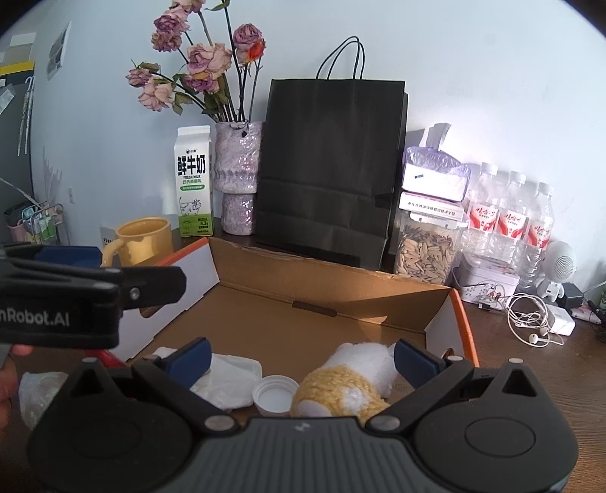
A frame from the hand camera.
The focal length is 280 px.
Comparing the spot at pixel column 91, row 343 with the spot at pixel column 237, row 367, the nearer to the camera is the spot at pixel column 91, row 343.
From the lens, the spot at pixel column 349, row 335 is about 32.2 centimetres away.
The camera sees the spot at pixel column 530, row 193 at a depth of 38.4 centimetres.
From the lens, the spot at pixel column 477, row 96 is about 37.3 centimetres away.
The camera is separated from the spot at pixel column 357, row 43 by 38.9 centimetres.
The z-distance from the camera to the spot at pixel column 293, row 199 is 50.7 centimetres.
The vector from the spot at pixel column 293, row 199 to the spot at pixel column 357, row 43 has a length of 33.7 centimetres.
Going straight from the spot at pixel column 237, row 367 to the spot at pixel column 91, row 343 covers 18.4 centimetres.
